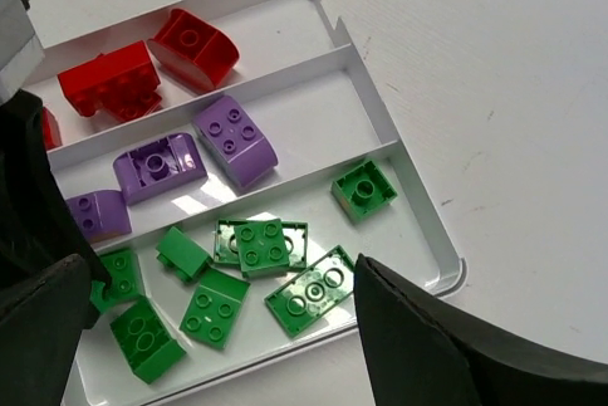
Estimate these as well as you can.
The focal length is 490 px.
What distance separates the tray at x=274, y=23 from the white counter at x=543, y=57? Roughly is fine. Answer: roughly 21cm
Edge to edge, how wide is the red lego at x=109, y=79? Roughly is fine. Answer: roughly 6cm
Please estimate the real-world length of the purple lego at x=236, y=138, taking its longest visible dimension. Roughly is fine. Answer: roughly 6cm
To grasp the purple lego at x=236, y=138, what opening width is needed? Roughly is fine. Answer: roughly 4cm
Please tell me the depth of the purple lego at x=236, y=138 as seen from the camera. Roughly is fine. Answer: roughly 33cm
